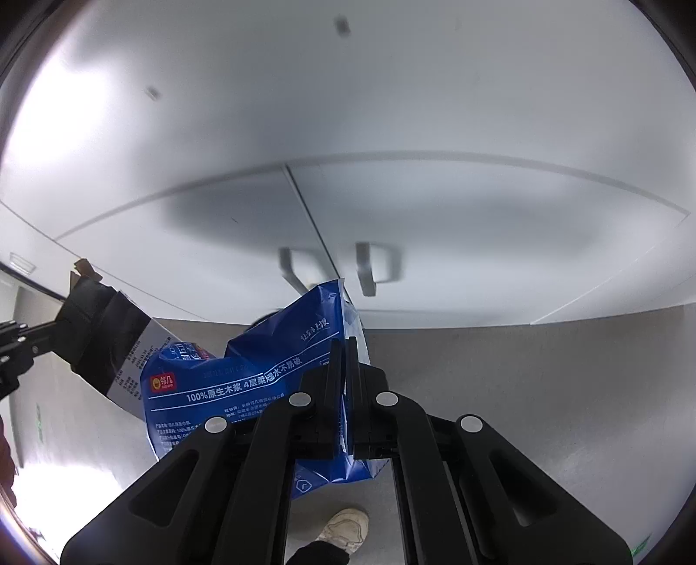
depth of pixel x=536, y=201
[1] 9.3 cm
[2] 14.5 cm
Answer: 2
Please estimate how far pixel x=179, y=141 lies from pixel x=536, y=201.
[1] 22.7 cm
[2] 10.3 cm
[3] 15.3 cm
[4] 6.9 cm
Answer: 1
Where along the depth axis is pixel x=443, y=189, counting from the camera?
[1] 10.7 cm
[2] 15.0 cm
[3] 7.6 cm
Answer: 2
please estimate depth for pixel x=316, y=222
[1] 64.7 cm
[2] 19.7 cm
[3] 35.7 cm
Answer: 2
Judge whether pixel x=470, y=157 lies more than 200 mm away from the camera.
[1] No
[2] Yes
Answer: 1
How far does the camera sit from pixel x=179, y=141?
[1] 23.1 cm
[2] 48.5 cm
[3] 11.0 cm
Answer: 3
